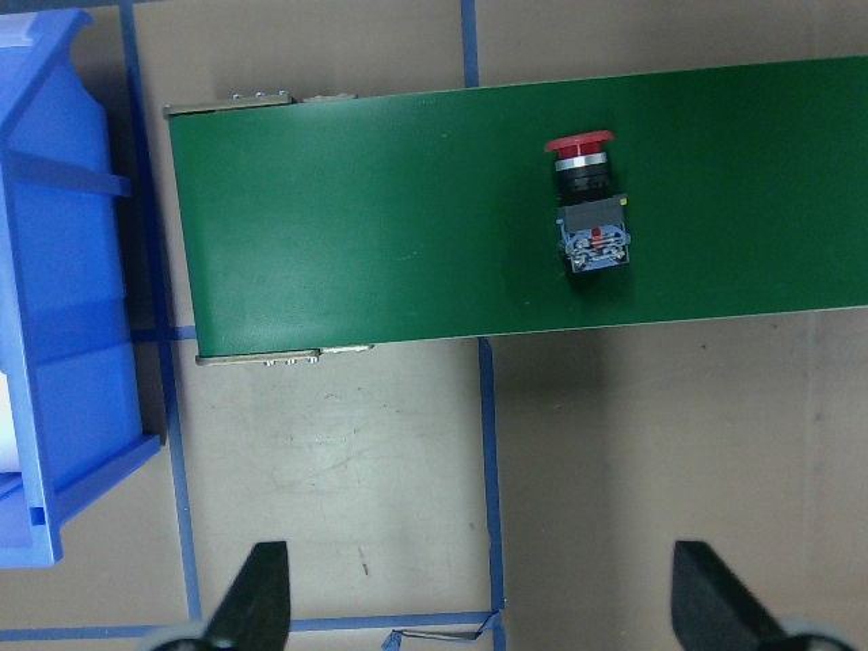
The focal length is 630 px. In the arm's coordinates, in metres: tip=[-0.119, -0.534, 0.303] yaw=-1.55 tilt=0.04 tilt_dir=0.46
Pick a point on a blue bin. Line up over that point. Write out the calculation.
Blue bin: pixel (73, 440)
Going straight down, the gripper lands at: (464, 372)
Offset right in the image ≈ -0.241 m
Offset up in the image ≈ -0.023 m
Image right, in the arm's axes = (cos(yaw), sin(yaw)) = (cos(-1.55), sin(-1.55)) = (0.021, -1.000)
Image up, in the arm's axes = (-sin(yaw), cos(yaw)) = (1.000, 0.021)
Move = offset right × image right + offset up × image up = -0.241 × (0.021, -1.000) + (-0.023) × (1.000, 0.021) = (-0.028, 0.241) m
New position = tip + move = (-0.119, -0.534) + (-0.028, 0.241) = (-0.147, -0.293) m
Length of the move = √((-0.028)² + 0.241²) = 0.243 m
Lined up already (within 0.02 m)? 0.243 ≥ 0.02, so no
